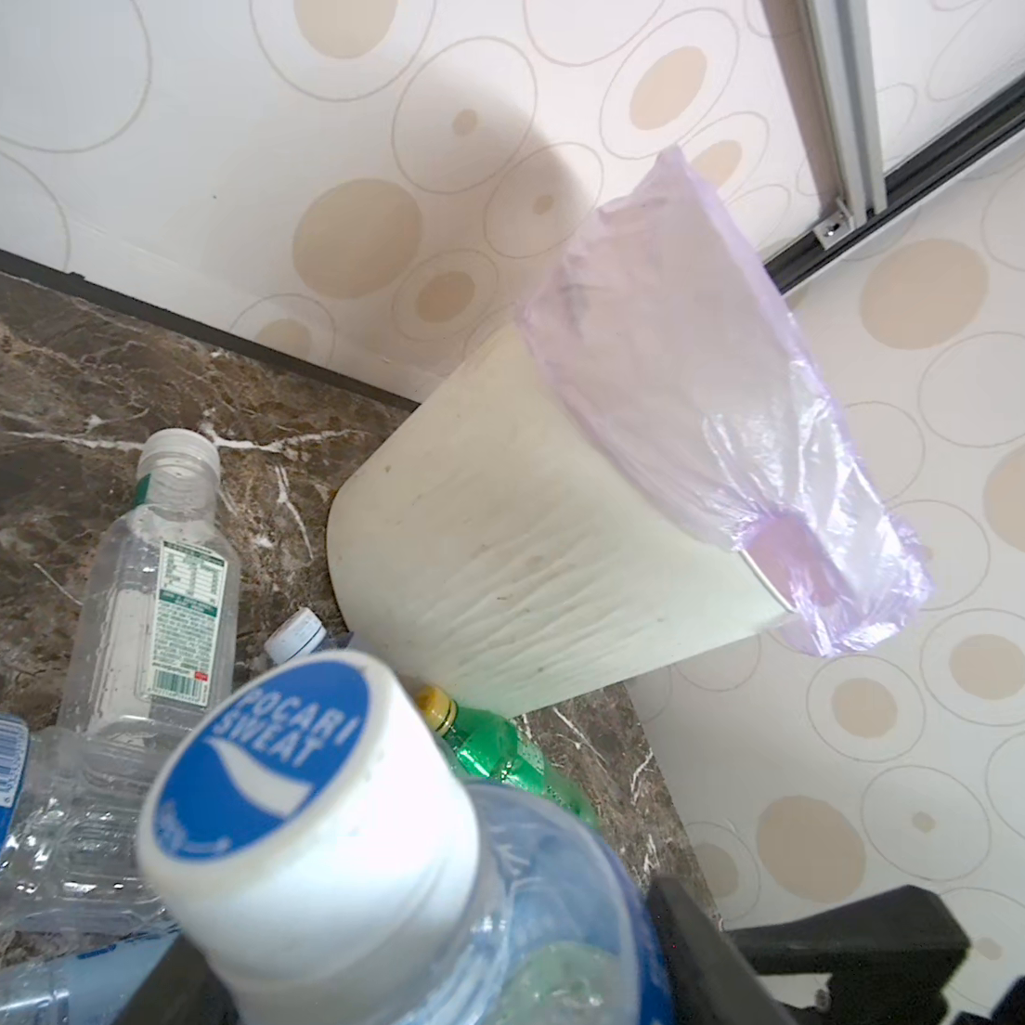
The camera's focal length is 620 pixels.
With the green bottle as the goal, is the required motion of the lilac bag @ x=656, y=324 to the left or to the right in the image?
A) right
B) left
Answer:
B)
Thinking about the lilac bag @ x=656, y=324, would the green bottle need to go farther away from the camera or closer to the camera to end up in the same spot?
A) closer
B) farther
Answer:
A)
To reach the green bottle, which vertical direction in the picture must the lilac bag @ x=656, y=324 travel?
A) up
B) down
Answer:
B)
